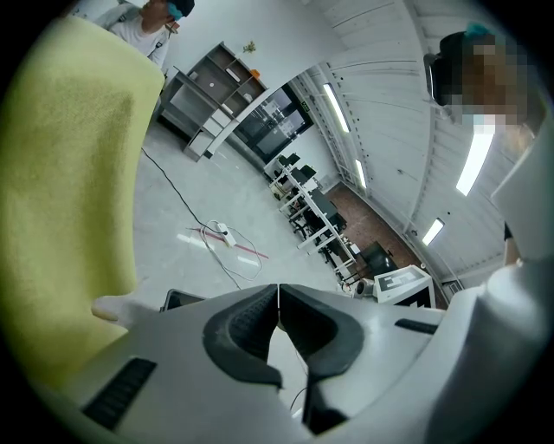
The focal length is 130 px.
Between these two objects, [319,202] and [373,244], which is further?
[373,244]

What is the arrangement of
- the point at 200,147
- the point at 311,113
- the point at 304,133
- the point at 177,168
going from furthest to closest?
1. the point at 304,133
2. the point at 311,113
3. the point at 200,147
4. the point at 177,168

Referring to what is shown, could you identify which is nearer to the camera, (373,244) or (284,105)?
(284,105)

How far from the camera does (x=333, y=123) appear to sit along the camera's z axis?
2905mm

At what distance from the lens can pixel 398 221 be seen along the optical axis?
134.70 inches

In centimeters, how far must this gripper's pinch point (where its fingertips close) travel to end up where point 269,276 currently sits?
121.0

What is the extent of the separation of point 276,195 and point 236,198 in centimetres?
221.8

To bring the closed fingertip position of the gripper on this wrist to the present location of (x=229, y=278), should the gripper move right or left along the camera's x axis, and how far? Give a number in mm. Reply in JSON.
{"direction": "left", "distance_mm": 335}

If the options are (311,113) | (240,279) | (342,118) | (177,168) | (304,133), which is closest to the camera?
(240,279)

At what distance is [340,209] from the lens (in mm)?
4801

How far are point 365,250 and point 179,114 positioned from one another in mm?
5383

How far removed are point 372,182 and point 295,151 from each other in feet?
9.10

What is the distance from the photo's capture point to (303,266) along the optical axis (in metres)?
2.06

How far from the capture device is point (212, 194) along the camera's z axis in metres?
1.29

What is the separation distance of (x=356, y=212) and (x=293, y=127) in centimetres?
366.6

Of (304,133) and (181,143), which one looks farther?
(304,133)

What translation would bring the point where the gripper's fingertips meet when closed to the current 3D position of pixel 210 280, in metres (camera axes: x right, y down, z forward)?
(-0.414, 0.313, 0.602)

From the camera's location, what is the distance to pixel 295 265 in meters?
1.84

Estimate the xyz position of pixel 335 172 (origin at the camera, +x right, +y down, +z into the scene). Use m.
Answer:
(2.264, -1.892, 4.636)

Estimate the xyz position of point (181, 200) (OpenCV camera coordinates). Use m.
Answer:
(-0.749, -0.159, 0.886)

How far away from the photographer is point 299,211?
3.23 meters

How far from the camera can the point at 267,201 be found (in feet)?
9.23

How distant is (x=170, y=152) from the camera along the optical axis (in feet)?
3.52

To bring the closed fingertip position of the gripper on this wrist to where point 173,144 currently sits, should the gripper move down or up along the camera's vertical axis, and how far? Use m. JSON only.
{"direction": "up", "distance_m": 0.964}

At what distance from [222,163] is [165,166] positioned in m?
1.23

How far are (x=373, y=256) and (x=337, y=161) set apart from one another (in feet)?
11.31

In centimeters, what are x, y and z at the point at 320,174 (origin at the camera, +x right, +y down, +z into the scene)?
(163.4, -172.6, 458.4)
